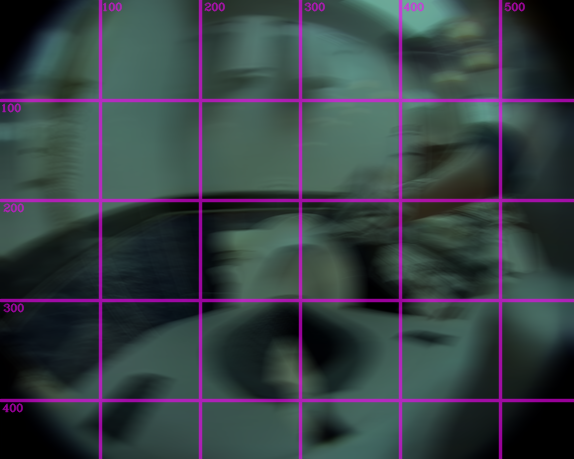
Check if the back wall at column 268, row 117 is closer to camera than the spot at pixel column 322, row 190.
Yes
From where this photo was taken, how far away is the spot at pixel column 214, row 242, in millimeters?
508 millimeters
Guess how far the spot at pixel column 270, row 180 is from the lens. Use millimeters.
474 millimeters
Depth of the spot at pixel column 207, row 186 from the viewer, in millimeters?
438 millimeters
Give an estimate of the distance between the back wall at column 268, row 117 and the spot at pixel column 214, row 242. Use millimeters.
510 millimeters
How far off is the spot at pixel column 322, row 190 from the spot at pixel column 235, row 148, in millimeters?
361 millimeters
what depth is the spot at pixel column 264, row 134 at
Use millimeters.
416 millimeters
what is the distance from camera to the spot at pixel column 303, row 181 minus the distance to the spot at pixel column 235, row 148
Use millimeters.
82 millimeters
